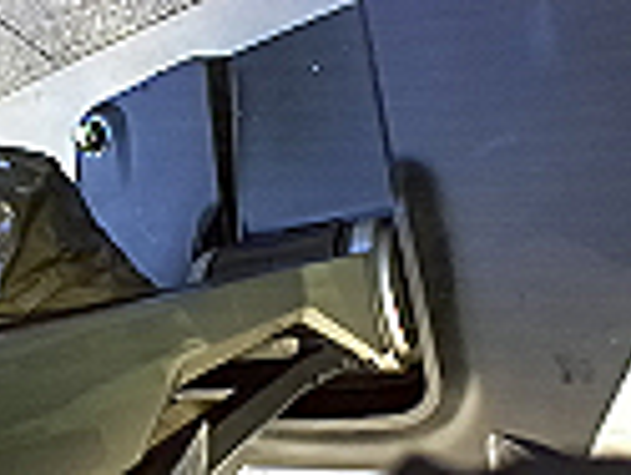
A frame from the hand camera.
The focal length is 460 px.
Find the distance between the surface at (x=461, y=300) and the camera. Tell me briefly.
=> The surface at (x=461, y=300) sits about 37.3 centimeters away.
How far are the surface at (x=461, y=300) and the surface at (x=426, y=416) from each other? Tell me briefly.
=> I get 9.5 centimeters.
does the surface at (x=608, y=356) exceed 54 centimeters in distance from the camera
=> no
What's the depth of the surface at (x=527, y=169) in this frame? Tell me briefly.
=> 37.4 centimeters from the camera.
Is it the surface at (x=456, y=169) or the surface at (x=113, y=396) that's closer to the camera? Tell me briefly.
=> I'd say the surface at (x=113, y=396).
